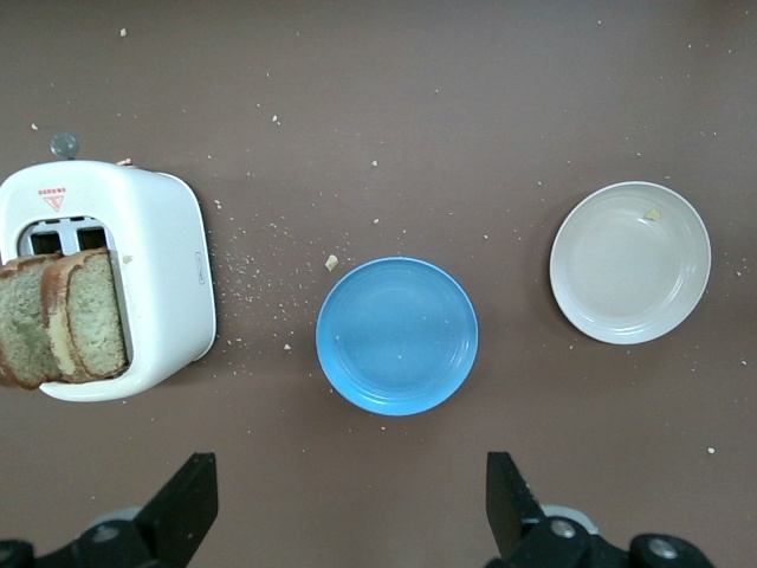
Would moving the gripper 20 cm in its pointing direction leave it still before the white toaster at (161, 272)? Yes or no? Yes
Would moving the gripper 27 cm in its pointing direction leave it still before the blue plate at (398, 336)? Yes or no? Yes
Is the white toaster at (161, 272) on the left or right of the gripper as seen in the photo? Left
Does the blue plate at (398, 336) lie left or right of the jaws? Right
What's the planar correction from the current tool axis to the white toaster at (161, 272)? 20.2 cm left, 5.4 cm up
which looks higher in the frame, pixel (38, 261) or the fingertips Pixel (38, 261)
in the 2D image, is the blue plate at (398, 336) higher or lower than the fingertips Higher
